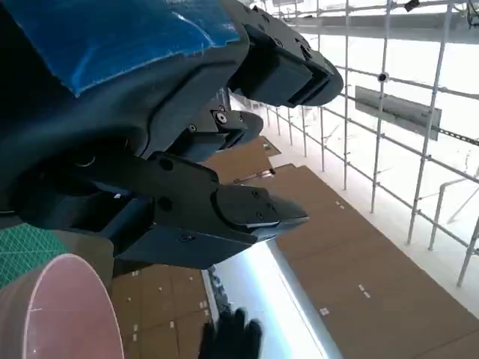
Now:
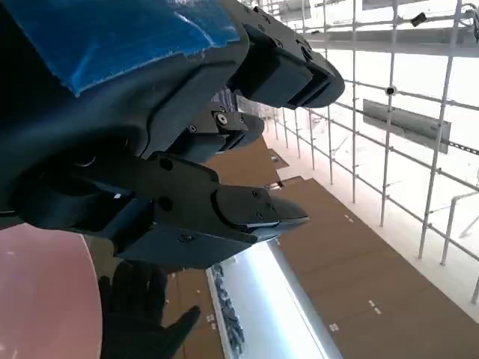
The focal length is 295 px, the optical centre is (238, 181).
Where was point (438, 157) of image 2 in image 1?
[429, 144]
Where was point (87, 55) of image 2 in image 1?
on the gripper
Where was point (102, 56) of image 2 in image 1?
on the gripper
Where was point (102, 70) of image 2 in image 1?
on the gripper
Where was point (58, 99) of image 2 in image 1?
on the gripper
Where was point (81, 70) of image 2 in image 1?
on the gripper
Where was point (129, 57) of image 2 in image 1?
on the gripper
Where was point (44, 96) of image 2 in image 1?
on the gripper
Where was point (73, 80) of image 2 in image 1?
on the gripper
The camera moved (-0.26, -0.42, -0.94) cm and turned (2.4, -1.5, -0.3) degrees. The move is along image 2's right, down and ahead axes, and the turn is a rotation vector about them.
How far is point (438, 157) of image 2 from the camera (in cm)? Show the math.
Same point in image 1: (429, 144)
Lens distortion: small
Corrected for the turn = (429, 144) rotated by (-2.4, 1.5, 0.3) degrees = (439, 157)
Disparity in x = 439 - 438 = 1 px, too small to triangulate
Depth ≈ 271.9 cm
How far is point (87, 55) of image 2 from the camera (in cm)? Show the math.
Same point in image 1: it moves with the camera, so can't triangulate
Depth ≈ 5.2 cm
